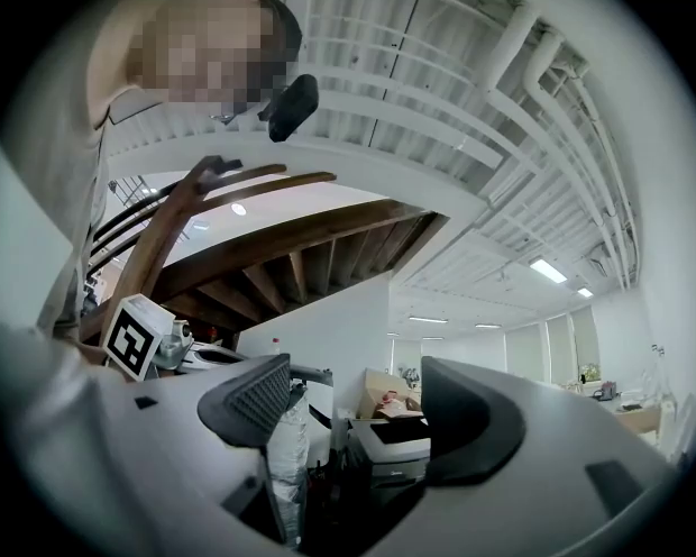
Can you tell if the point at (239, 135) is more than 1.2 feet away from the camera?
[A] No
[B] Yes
B
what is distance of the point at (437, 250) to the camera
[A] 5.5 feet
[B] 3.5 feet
A
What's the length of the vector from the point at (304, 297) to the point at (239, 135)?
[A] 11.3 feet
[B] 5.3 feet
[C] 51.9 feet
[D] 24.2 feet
B
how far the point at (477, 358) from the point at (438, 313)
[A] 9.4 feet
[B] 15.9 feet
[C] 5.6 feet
A
